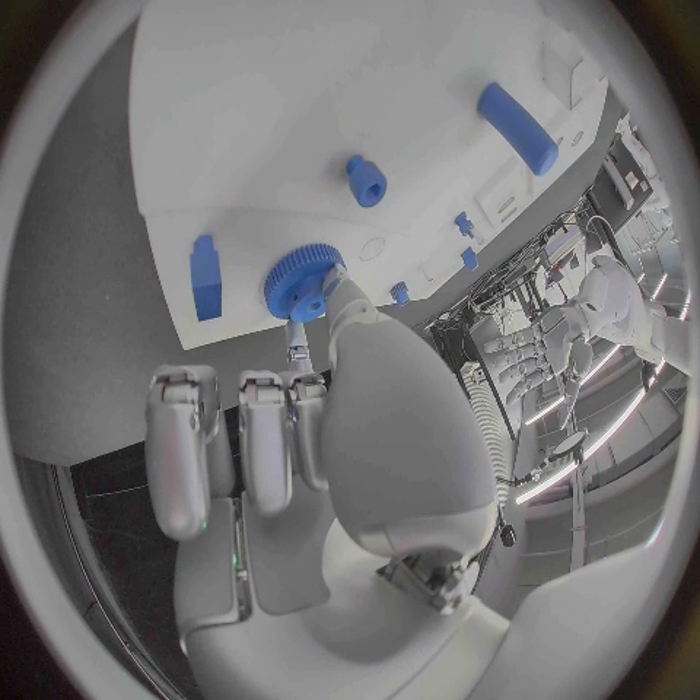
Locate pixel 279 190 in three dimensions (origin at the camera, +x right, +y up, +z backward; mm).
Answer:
(-25, 48, -62)

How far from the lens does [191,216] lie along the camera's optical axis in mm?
60

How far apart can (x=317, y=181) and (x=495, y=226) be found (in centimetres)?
26.2

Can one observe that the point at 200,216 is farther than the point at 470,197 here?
No

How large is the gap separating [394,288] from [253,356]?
185mm

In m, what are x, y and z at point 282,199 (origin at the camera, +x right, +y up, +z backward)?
(-0.024, 0.047, -0.066)

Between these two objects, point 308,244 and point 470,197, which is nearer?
point 308,244

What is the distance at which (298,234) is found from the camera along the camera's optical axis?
10.2 cm

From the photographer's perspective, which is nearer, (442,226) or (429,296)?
(442,226)

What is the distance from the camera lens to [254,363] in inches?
9.29

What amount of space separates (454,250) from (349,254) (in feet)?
0.556

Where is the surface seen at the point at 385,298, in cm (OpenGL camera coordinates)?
(5.4, 5.6, -25.4)

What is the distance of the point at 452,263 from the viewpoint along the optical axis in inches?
10.30

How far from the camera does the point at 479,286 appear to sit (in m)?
0.551

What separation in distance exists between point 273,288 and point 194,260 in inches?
2.10

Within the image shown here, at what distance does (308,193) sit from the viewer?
69 mm

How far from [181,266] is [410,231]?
0.520 ft

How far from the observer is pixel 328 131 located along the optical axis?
51 millimetres

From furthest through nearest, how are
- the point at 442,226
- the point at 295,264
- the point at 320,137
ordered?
the point at 442,226 → the point at 295,264 → the point at 320,137

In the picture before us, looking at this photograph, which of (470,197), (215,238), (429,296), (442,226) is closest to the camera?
(215,238)

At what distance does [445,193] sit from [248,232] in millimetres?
140

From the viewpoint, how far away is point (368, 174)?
62 millimetres

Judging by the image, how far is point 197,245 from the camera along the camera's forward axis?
0.232 ft
